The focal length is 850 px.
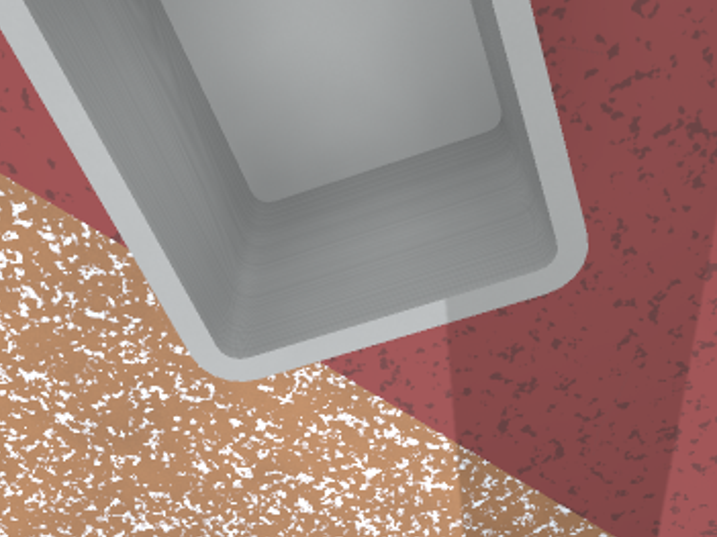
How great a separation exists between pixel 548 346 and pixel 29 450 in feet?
0.555

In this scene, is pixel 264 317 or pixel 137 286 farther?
pixel 137 286

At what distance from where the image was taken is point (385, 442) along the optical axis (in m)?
0.279

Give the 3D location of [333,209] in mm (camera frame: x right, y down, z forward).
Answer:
(-6, -15, 212)

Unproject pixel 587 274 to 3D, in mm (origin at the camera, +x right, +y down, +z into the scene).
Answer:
(66, 2, 245)

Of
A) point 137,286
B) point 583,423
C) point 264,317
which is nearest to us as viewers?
point 264,317

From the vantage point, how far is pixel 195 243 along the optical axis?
174 millimetres

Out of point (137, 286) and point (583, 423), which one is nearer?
point (137, 286)

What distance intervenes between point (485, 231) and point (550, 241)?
0.74 inches

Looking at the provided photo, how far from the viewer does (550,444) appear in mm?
280

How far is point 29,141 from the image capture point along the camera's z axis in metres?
0.223

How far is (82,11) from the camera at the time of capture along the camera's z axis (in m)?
0.155

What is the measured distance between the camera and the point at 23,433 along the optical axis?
275 millimetres

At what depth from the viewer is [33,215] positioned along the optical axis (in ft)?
0.768

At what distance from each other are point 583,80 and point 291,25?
0.075 m

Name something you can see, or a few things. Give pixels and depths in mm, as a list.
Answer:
- bin (295, 101): 214 mm

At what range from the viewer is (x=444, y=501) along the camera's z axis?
29.3 centimetres

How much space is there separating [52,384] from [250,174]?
0.098 m
